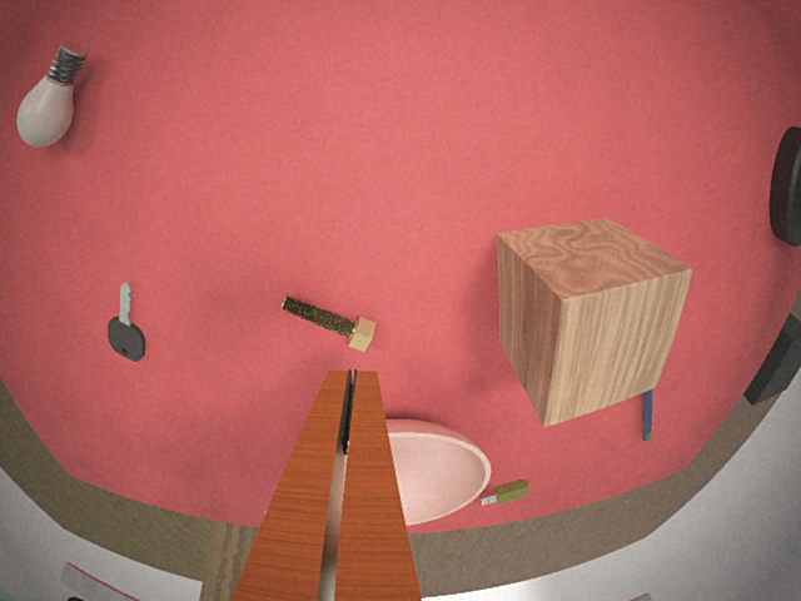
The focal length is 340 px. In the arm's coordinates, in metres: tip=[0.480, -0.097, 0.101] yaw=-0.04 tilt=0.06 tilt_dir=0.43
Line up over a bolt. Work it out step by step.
Bolt: pixel (352, 329)
Where the gripper would land: (356, 309)
Error right in the image ≈ -0.002 m
Error up in the image ≈ -0.003 m
Image right, in the arm's axes = (cos(yaw), sin(yaw)) = (cos(-0.04), sin(-0.04)) = (0.999, -0.040)
Image up, in the arm's axes = (-sin(yaw), cos(yaw)) = (0.040, 0.999)
Move = error right × image right + error up × image up = -0.002 × (0.999, -0.040) + (-0.003) × (0.040, 0.999) = (-0.002, -0.003) m
Goal = tip + move = (0.480, -0.097) + (-0.002, -0.003) = (0.478, -0.100) m
Length of the move = √((-0.002)² + (-0.003)²) = 0.004 m
Lined up to begin with (within 0.02 m)? 0.004 < 0.02, so yes
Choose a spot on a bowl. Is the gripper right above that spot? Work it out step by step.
Bowl: pixel (434, 468)
Where the gripper would land: (356, 309)
Error right in the image ≈ 0.043 m
Error up in the image ≈ -0.114 m
Image right, in the arm's axes = (cos(yaw), sin(yaw)) = (cos(-0.04), sin(-0.04)) = (0.999, -0.040)
Image up, in the arm's axes = (-sin(yaw), cos(yaw)) = (0.040, 0.999)
Move = error right × image right + error up × image up = 0.043 × (0.999, -0.040) + (-0.114) × (0.040, 0.999) = (0.038, -0.116) m
Goal = tip + move = (0.480, -0.097) + (0.038, -0.116) = (0.518, -0.213) m
Length of the move = √(0.038² + (-0.116)²) = 0.122 m
Lined up (within 0.02 m)? 0.122 ≥ 0.02, so no
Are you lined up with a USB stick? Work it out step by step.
USB stick: pixel (506, 492)
Where the gripper would land: (356, 309)
Error right in the image ≈ 0.101 m
Error up in the image ≈ -0.157 m
Image right, in the arm's axes = (cos(yaw), sin(yaw)) = (cos(-0.04), sin(-0.04)) = (0.999, -0.040)
Image up, in the arm's axes = (-sin(yaw), cos(yaw)) = (0.040, 0.999)
Move = error right × image right + error up × image up = 0.101 × (0.999, -0.040) + (-0.157) × (0.040, 0.999) = (0.095, -0.161) m
Goal = tip + move = (0.480, -0.097) + (0.095, -0.161) = (0.575, -0.258) m
Length of the move = √(0.095² + (-0.161)²) = 0.187 m
Lined up (within 0.02 m)? 0.187 ≥ 0.02, so no
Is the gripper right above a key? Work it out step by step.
Key: pixel (125, 329)
Where the gripper would land: (356, 309)
Error right in the image ≈ -0.119 m
Error up in the image ≈ -0.008 m
Image right, in the arm's axes = (cos(yaw), sin(yaw)) = (cos(-0.04), sin(-0.04)) = (0.999, -0.040)
Image up, in the arm's axes = (-sin(yaw), cos(yaw)) = (0.040, 0.999)
Move = error right × image right + error up × image up = -0.119 × (0.999, -0.040) + (-0.008) × (0.040, 0.999) = (-0.119, -0.003) m
Goal = tip + move = (0.480, -0.097) + (-0.119, -0.003) = (0.361, -0.100) m
Length of the move = √((-0.119)² + (-0.003)²) = 0.119 m
Lined up (within 0.02 m)? 0.119 ≥ 0.02, so no
